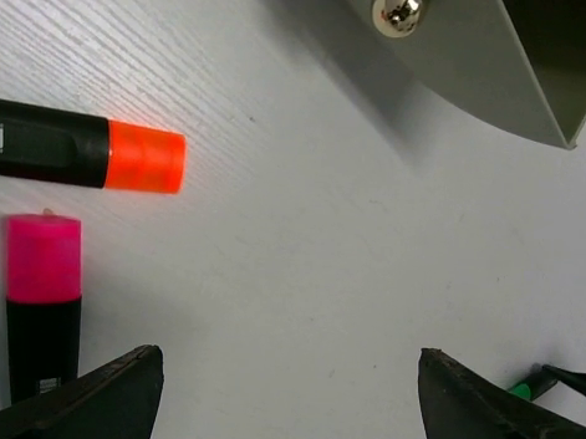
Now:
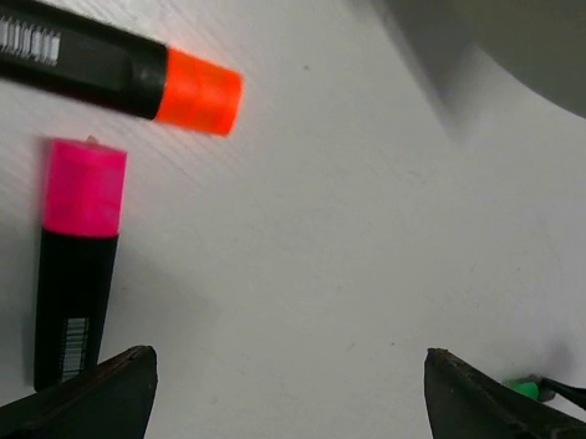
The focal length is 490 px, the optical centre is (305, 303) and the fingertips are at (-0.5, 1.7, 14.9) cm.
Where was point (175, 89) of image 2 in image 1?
[120, 158]
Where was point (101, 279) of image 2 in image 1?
[69, 338]
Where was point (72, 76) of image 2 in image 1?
[19, 160]
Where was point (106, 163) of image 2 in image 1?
[61, 233]
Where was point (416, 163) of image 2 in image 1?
[376, 193]
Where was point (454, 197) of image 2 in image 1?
[420, 220]
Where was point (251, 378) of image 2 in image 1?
[236, 413]
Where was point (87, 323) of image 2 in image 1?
[59, 381]
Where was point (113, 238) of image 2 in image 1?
[76, 301]
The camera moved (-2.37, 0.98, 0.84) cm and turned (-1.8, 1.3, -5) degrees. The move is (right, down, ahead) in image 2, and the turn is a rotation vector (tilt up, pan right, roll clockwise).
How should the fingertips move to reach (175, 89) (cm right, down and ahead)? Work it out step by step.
Same point in image 1: (120, 158)
Lens distortion: small
With the camera's turn undone = (120, 158) rotated by (1.8, -1.3, 5) degrees = (120, 123)
Parallax in x = 120 − 175 = -55 px
Pixels from centre = 120 − 305 = -185 px
Depth = (focal length × move right − pixels from centre × move ahead) ÷ parallax = (490 × (-2.37) − (-185) × 0.84) ÷ (-55) = (-1161.3 − (-155.4)) ÷ (-55) = -1005.9 ÷ (-55) = 18.3 cm
Right of the camera = (x − centre x) × depth ÷ focal length = (175 − 305) × 18.3 ÷ 490 = -4.9 cm
Down from the camera = (y − centre y) × depth ÷ focal length = (89 − 303) × 18.3 ÷ 490 = -8.0 cm
From the fingertips = (right, down, depth) − fingertips = (-4.9, -8.0, 18.3) − (-0.5, 1.7, 14.9) = (-4.4, -9.7, 3.4) cm
Between the fingers? no
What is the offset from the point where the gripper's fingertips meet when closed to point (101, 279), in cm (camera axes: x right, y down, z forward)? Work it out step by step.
Same point in image 1: (69, 338)
Lens distortion: small
With the camera's turn undone = (69, 338) rotated by (1.8, -1.3, 5) degrees = (54, 301)
Parallax in x = 54 − 101 = -47 px
Pixels from centre = 54 − 305 = -251 px
Depth = (focal length × move right − pixels from centre × move ahead) ÷ parallax = (490 × (-2.37) − (-251) × 0.84) ÷ (-47) = (-1161.3 − (-210.84)) ÷ (-47) = -950.46 ÷ (-47) = 20.2 cm
Right of the camera = (x − centre x) × depth ÷ focal length = (101 − 305) × 20.2 ÷ 490 = -8.4 cm
Down from the camera = (y − centre y) × depth ÷ focal length = (279 − 303) × 20.2 ÷ 490 = -1.0 cm
From the fingertips = (right, down, depth) − fingertips = (-8.4, -1.0, 20.2) − (-0.5, 1.7, 14.9) = (-7.9, -2.7, 5.3) cm
Between the fingers? no
